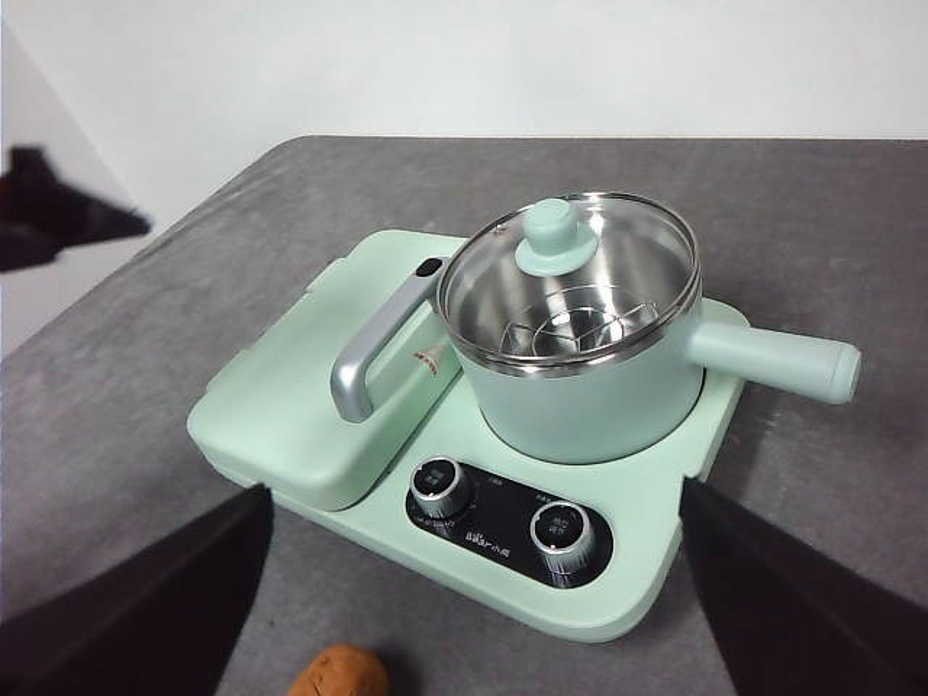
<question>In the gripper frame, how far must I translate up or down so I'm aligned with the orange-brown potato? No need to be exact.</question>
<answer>223 millimeters down</answer>
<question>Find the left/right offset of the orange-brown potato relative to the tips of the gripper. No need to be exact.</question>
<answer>73 millimeters to the left</answer>
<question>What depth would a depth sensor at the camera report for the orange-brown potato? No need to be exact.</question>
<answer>~358 millimeters</answer>
